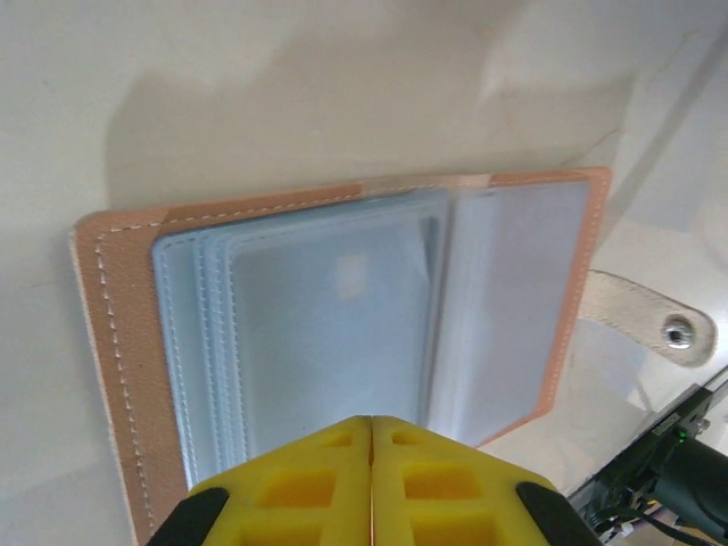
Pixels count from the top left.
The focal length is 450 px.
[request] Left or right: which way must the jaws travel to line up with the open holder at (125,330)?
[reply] Left, no doubt.
